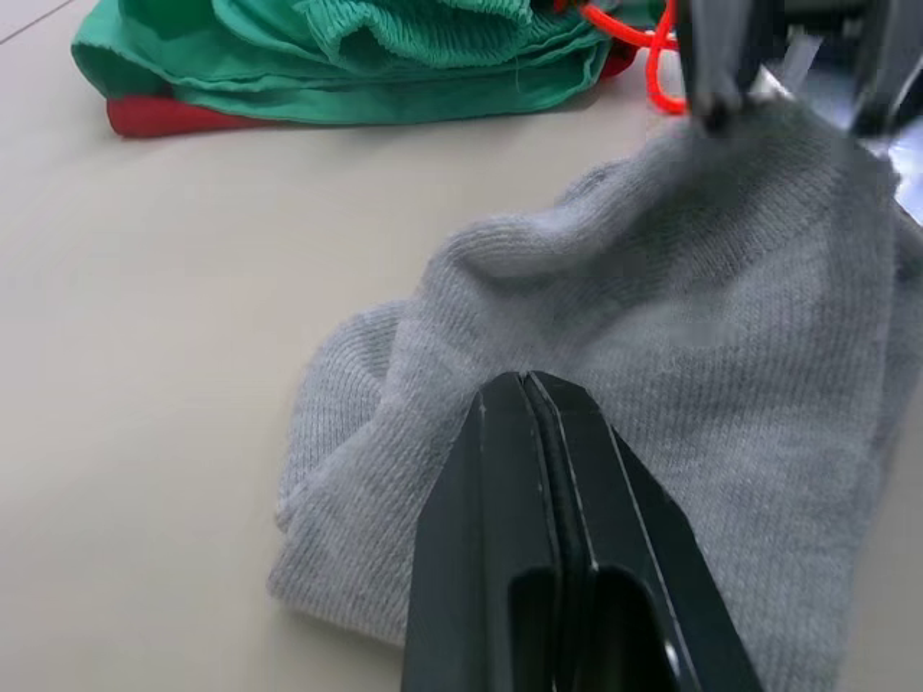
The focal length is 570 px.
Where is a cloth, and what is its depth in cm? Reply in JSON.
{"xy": [319, 61], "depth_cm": 23.0}
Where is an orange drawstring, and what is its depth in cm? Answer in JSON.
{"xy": [603, 22], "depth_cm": 23.6}
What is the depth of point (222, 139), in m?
0.24
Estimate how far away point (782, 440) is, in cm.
8.6
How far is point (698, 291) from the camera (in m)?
0.10
